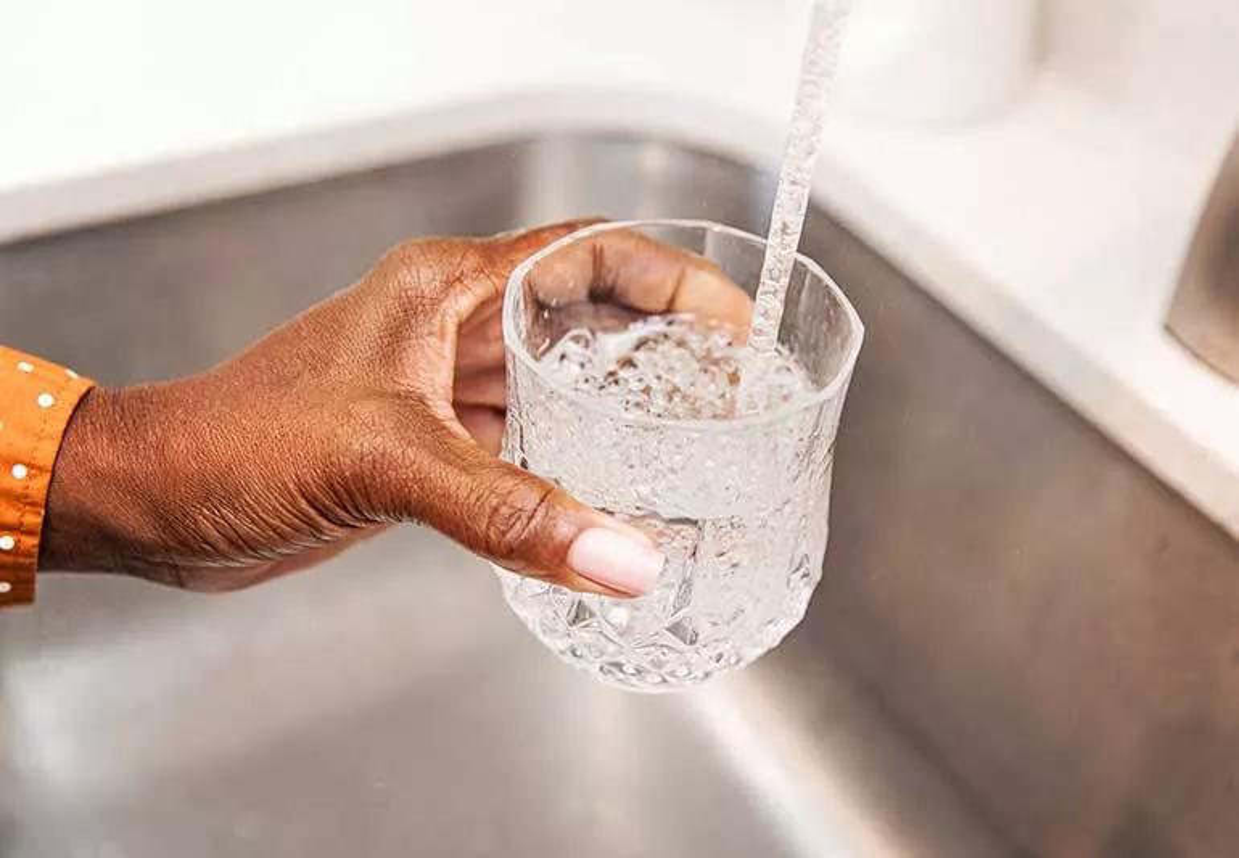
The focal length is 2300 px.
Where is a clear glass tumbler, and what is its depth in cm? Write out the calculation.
Location: (681, 472)
Opposite edges: (675, 221), (687, 684)
Span in pixels = √((687 - 675)² + (684 - 221)²) = 463 px
Actual span ≈ 10.5 cm
Depth = focal length × actual span / span in pixels = 2300 × 10.5 / 463 = 52.2 cm
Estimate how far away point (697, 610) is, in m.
0.527
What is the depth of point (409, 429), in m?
0.538
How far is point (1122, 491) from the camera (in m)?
0.604
